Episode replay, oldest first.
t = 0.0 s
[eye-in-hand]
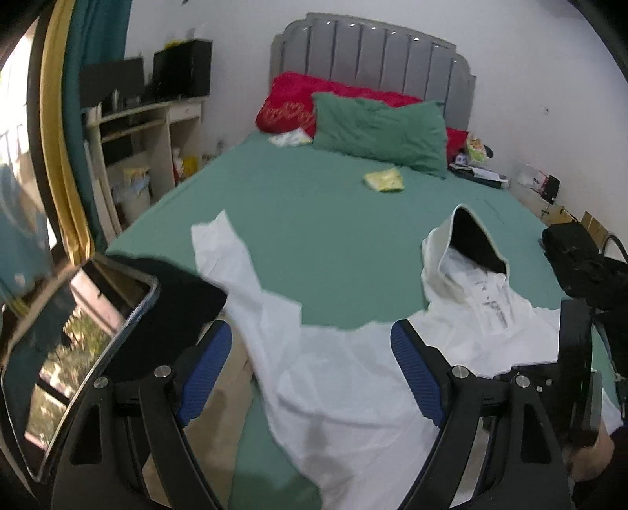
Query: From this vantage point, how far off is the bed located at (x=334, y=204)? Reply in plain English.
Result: I'd say 56.2 cm.
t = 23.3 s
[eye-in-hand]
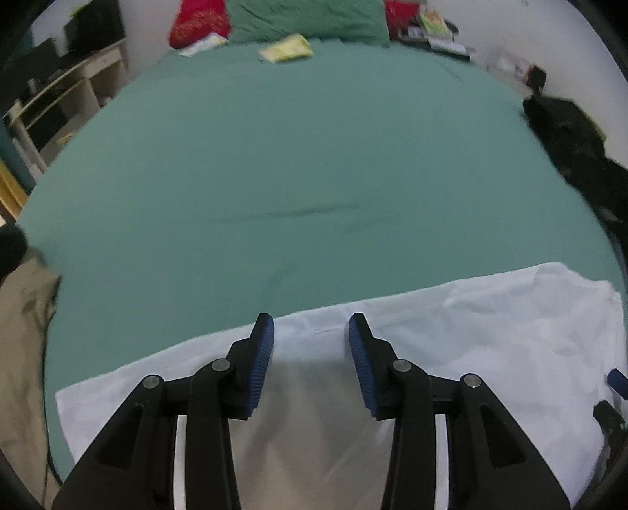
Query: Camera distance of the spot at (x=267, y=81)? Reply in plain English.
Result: 33.6 cm or so.
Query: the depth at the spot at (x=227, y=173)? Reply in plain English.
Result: 20.7 cm.
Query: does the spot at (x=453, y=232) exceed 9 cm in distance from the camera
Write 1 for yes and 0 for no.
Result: 1
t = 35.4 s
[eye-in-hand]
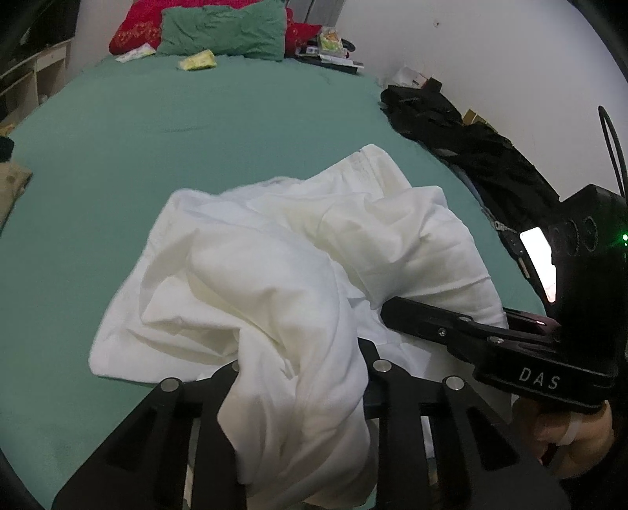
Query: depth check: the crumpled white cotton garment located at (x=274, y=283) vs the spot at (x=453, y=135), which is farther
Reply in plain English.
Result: That would be the spot at (x=453, y=135).
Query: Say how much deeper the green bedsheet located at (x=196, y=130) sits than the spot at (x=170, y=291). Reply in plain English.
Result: My estimate is 17.0 cm.
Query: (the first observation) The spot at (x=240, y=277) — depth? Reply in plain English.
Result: Maybe 33.3 cm.
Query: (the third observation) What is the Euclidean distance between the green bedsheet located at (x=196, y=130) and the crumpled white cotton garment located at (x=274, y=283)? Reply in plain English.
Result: They're about 30.9 cm apart.
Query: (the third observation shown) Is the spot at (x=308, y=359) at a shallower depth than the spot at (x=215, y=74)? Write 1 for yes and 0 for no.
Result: 1
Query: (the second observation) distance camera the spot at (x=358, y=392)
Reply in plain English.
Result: Maybe 10.9 cm.
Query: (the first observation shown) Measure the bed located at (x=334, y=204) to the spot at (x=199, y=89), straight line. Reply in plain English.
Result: Straight line: 143.8 cm.
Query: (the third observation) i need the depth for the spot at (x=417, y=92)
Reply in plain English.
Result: It's roughly 58.6 cm from the lens.
